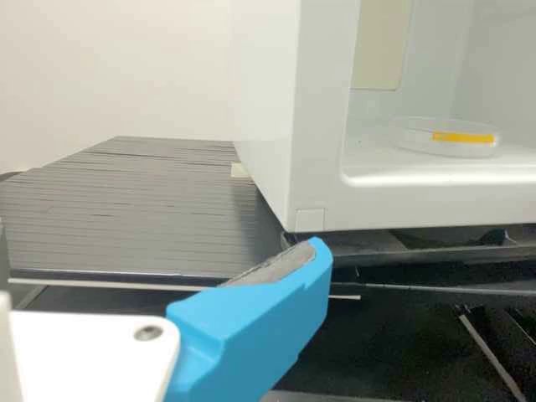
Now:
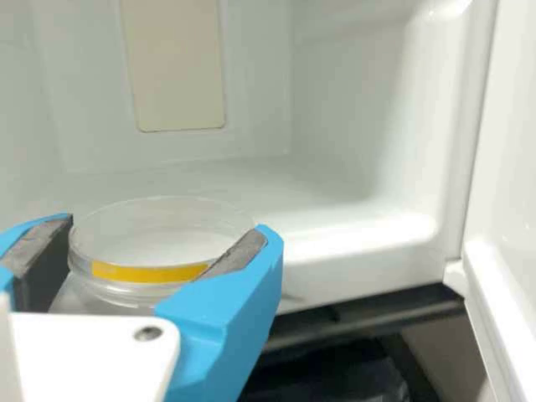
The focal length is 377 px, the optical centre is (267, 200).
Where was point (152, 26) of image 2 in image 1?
out of view
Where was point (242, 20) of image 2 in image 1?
out of view
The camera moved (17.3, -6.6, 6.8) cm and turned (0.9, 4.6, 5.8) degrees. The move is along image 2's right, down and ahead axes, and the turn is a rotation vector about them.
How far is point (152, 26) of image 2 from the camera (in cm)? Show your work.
In image 1: out of view, so can't triangulate
Depth ≈ 39.8 cm
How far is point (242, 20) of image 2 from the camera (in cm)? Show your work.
In image 1: out of view, so can't triangulate
Depth ≈ 41.5 cm
